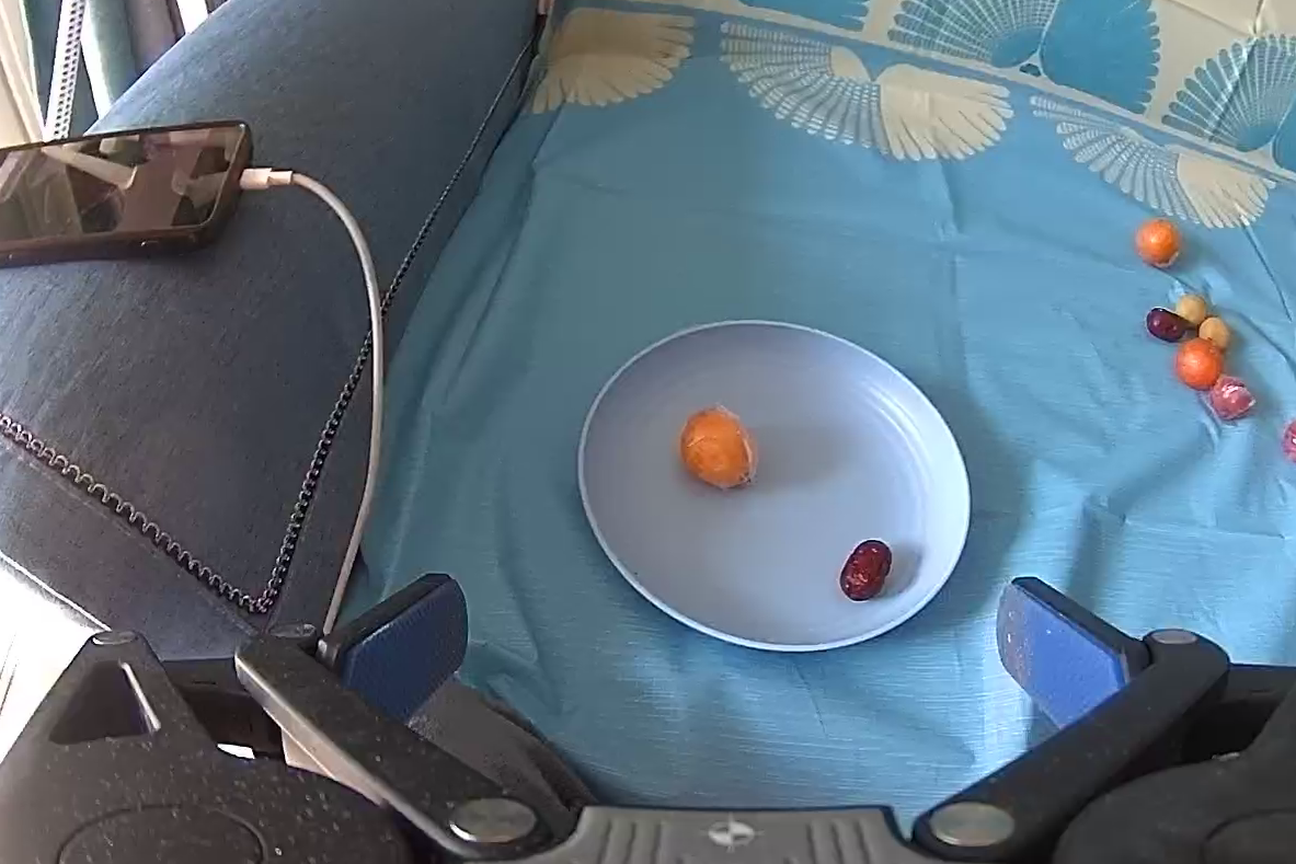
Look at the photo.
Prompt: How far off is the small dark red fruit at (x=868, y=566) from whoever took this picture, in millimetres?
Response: 377 mm.

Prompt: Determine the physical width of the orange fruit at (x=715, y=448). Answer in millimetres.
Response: 35 mm.

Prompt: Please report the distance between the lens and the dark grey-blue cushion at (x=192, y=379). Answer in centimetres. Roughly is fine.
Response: 26 cm.

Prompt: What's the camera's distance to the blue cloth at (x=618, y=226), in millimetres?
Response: 533 mm.

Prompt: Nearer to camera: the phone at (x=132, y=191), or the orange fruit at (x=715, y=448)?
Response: The phone.

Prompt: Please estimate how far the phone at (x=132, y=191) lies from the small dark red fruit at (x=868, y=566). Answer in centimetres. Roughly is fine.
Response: 38 cm.

